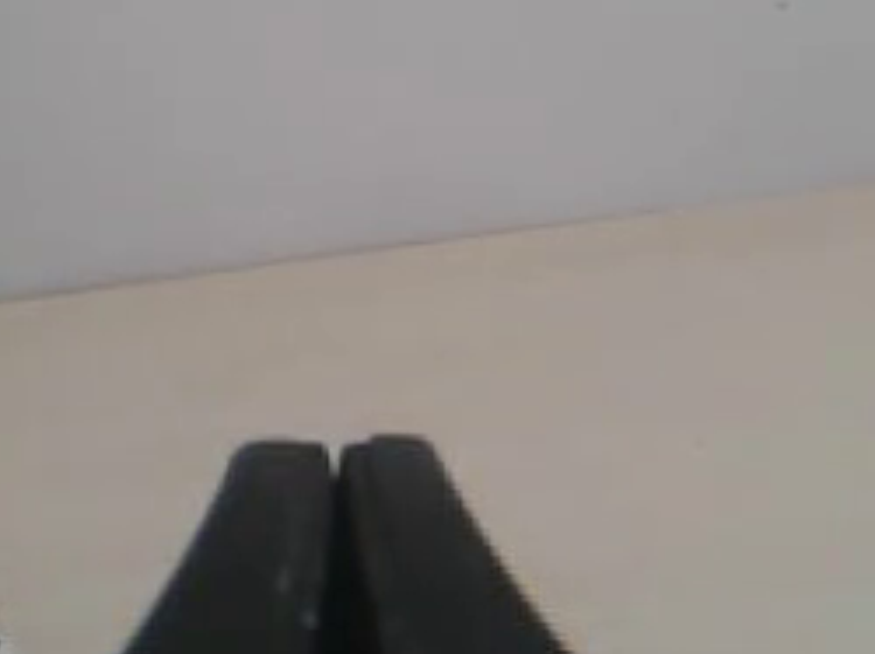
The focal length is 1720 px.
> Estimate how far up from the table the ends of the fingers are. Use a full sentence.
To bring its tips level with the table, the hand must descend 22.5 centimeters.
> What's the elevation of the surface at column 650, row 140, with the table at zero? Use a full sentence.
The surface at column 650, row 140 is 3.1 centimeters above the table.
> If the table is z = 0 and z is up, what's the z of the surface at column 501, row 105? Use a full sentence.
Relative to the table, the height of the surface at column 501, row 105 is 5.5 centimeters.
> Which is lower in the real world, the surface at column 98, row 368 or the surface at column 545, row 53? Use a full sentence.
The one that's lower is the surface at column 98, row 368.
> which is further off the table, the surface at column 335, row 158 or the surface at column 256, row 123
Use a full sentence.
Of the surface at column 335, row 158 and the surface at column 256, row 123, the surface at column 256, row 123 is higher.
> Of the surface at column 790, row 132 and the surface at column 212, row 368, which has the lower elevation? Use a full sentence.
Of the surface at column 790, row 132 and the surface at column 212, row 368, the surface at column 212, row 368 is lower.
